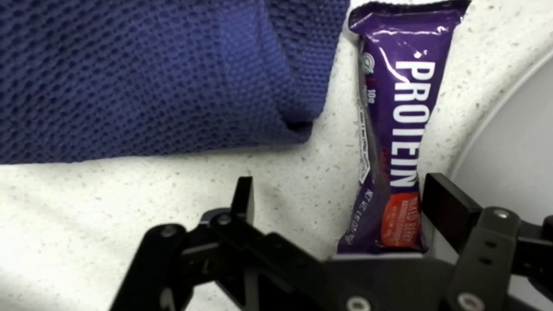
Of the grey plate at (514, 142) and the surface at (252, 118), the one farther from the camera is the grey plate at (514, 142).
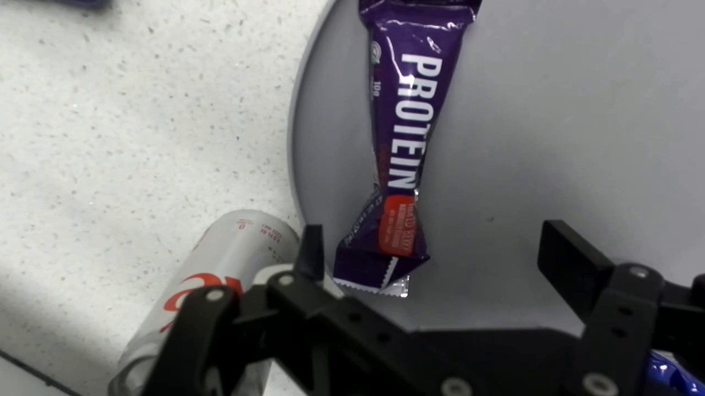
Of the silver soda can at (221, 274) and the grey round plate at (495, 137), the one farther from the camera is the grey round plate.
